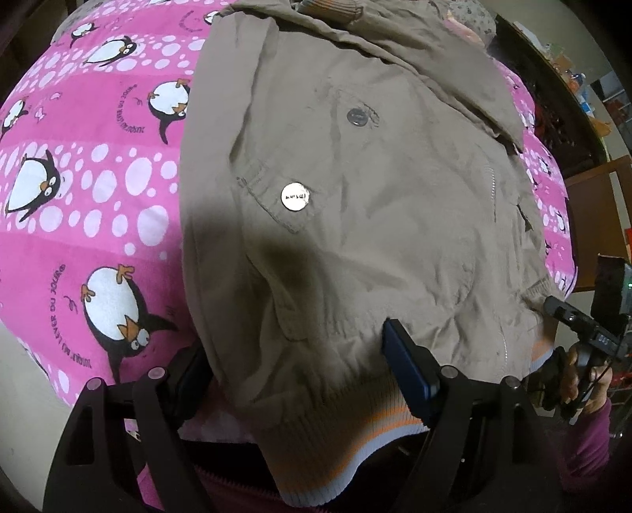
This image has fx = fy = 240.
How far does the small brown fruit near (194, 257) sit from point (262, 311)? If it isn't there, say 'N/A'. N/A
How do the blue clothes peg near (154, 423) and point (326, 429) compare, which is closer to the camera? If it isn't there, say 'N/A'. N/A
